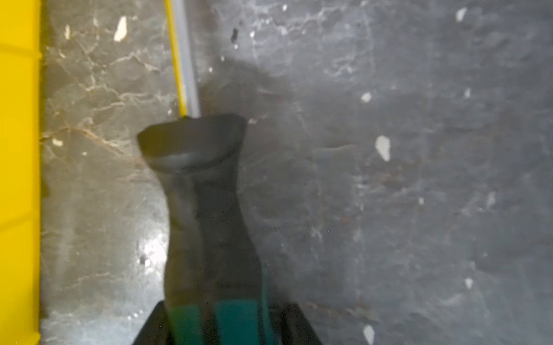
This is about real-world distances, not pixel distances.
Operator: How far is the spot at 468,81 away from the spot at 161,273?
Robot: Around 106 millimeters.
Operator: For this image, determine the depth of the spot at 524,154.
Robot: 92 millimeters or so.
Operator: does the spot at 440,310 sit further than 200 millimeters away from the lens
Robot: no
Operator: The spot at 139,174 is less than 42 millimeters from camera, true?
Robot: no
